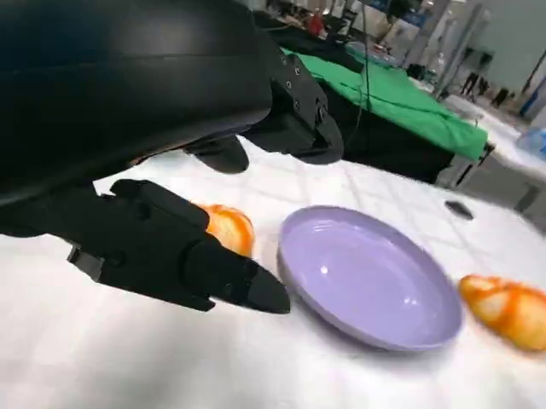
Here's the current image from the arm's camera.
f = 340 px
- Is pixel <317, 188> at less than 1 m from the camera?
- Yep
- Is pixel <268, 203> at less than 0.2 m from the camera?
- Nope
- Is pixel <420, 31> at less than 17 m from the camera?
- Yep
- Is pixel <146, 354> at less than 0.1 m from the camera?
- Nope
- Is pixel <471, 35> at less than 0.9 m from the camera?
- Nope
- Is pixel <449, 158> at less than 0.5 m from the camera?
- Nope
